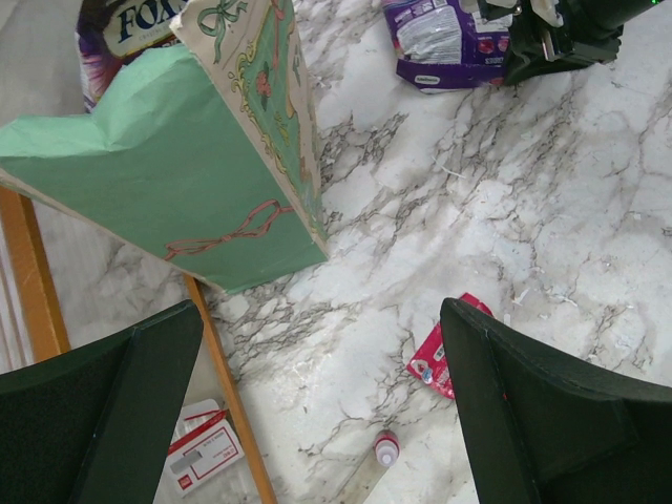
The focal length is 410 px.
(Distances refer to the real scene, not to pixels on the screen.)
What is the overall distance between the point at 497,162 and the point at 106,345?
380 millimetres

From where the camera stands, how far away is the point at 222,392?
375 millimetres

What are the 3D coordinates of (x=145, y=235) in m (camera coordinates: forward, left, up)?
(0.256, 0.121, 0.014)

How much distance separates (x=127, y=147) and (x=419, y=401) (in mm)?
305

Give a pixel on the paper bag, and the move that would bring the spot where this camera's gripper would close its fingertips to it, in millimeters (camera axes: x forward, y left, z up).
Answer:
(179, 179), offset (64, 77, 59)

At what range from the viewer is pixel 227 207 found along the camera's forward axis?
0.828 ft

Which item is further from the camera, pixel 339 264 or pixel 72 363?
pixel 339 264

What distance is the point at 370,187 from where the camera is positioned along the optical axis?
40.8cm

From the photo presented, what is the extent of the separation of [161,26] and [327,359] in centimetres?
29.9

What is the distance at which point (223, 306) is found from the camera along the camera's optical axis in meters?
0.405

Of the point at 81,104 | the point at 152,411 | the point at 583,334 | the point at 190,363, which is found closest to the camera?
the point at 152,411

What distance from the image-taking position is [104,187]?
201 mm

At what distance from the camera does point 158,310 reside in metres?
0.412

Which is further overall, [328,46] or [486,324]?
[328,46]

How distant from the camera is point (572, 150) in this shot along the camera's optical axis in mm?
388

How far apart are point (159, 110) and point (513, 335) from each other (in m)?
0.164

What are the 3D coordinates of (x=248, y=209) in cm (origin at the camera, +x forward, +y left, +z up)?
(26.2, 5.8, 3.1)

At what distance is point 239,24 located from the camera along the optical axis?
0.180 metres
